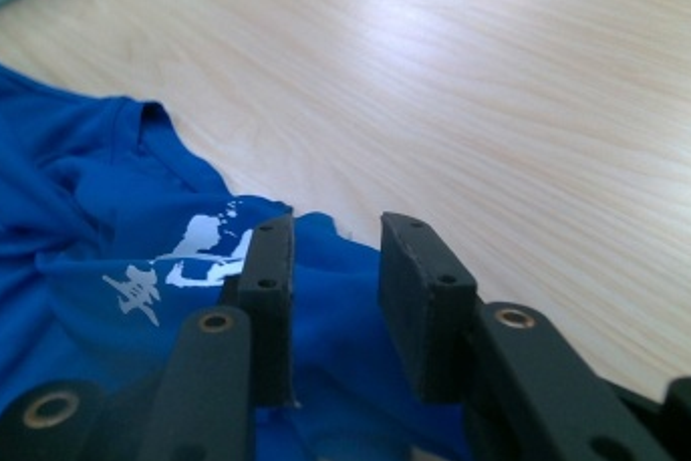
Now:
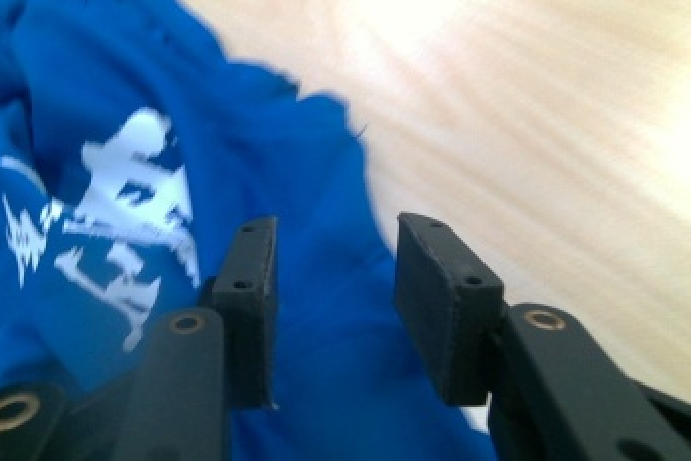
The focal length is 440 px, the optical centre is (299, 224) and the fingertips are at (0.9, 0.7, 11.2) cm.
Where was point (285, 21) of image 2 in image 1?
[273, 171]
